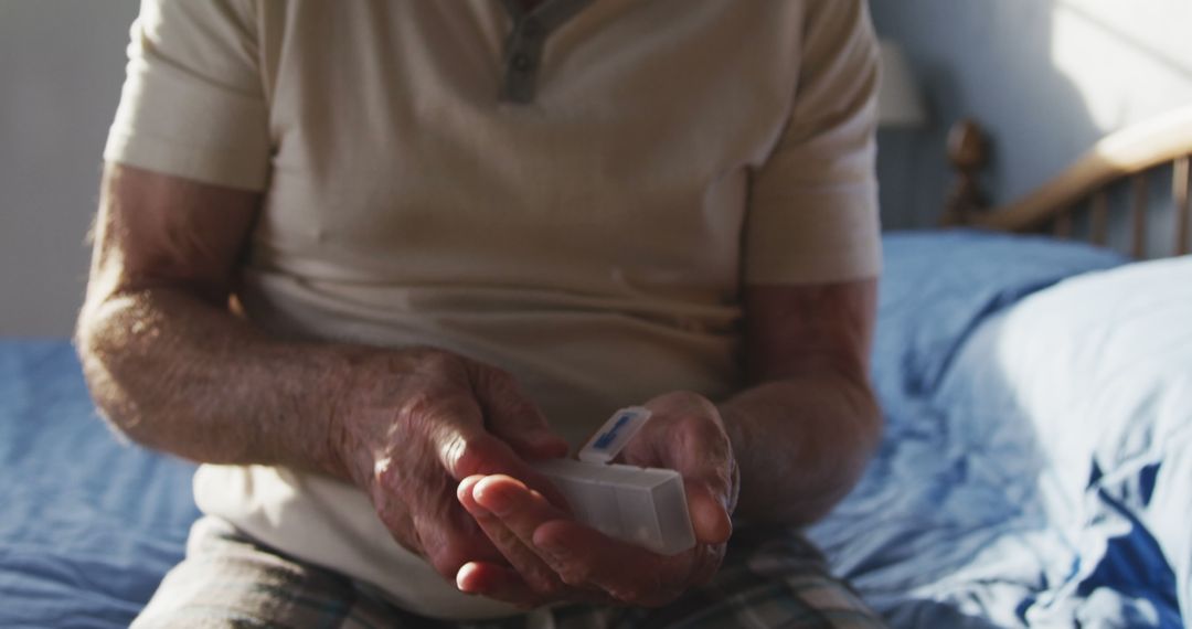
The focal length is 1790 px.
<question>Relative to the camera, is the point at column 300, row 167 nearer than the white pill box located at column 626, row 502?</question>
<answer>no</answer>
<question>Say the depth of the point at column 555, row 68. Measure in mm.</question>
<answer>The camera sees the point at column 555, row 68 at a depth of 1438 mm.</answer>
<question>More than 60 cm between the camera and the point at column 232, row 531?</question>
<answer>yes</answer>
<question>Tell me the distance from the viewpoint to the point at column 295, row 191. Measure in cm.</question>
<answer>The distance from the camera to the point at column 295, row 191 is 139.7 cm.</answer>
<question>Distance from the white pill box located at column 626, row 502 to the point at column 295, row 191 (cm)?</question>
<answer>The direct distance between the point at column 295, row 191 and the white pill box located at column 626, row 502 works out to 46.3 cm.</answer>
